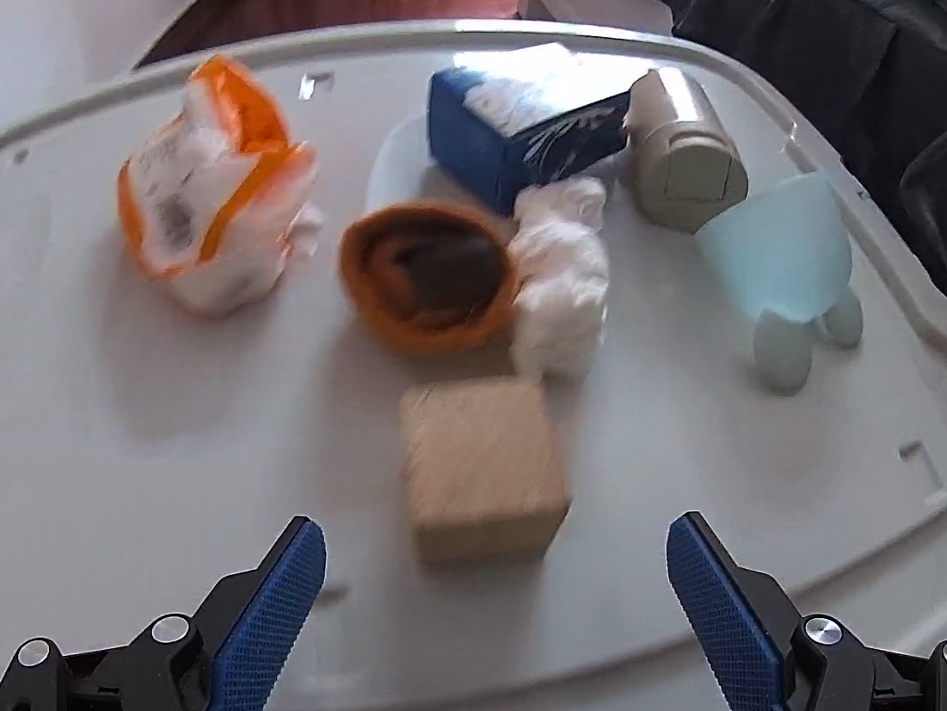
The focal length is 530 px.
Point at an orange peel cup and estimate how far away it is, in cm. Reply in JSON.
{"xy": [431, 287], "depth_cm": 15.0}
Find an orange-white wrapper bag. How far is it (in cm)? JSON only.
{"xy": [212, 218], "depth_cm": 15.3}
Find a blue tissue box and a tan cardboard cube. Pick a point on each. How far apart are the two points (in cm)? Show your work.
Blue tissue box: pixel (521, 127), depth ~ 17.8 cm
Tan cardboard cube: pixel (482, 480), depth ~ 11.5 cm
Gap across the image ~ 11.7 cm
Depth gap = 17.8 - 11.5 = 6.3 cm
Distance = sqrt(gap across the image**2 + depth gap**2) = sqrt(11.7**2 + 6.3**2) = 13.3 cm
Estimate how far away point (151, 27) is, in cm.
84.6
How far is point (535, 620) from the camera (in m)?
0.131
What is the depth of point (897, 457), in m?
0.168
